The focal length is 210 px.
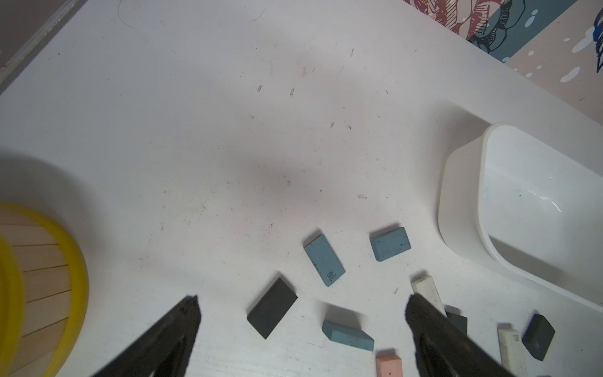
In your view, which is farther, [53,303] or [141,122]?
[141,122]

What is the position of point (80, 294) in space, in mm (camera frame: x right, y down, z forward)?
(-176, 83, 169)

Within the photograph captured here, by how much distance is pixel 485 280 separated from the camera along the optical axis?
27.1cm

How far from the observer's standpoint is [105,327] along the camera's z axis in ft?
0.575

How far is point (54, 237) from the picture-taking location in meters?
0.167

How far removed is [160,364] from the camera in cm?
7.3

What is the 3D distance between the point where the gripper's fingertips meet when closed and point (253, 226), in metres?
0.135

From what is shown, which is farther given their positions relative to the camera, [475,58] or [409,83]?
[475,58]

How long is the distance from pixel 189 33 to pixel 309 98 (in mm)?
159

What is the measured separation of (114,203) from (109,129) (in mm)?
70

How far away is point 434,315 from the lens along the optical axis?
78mm

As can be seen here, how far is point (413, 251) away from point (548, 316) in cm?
21.5

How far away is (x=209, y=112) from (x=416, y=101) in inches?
11.36

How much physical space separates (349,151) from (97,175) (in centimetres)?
26.2

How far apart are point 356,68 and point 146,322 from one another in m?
0.361

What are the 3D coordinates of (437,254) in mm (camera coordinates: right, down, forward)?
(171, 82, 264)

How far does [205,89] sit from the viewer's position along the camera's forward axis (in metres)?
0.241

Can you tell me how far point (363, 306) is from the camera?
0.229 metres

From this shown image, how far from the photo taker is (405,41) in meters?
0.336

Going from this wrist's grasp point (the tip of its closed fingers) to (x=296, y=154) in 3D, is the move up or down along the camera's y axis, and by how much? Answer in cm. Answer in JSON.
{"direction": "up", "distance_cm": 8.4}

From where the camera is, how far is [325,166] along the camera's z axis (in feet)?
0.837

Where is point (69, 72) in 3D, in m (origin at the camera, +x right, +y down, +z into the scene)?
(-0.230, -0.105, 0.211)

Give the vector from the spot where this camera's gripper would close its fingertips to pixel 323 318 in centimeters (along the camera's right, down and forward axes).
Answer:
(2.3, 7.8, 12.2)

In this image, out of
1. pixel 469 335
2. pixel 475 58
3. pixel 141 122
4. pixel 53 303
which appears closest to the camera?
pixel 53 303

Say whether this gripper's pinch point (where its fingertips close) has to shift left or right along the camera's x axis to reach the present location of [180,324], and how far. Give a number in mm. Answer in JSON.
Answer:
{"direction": "left", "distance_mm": 47}

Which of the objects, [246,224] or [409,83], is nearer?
[246,224]

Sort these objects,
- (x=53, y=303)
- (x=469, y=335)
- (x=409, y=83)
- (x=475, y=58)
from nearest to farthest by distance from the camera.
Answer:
1. (x=53, y=303)
2. (x=469, y=335)
3. (x=409, y=83)
4. (x=475, y=58)
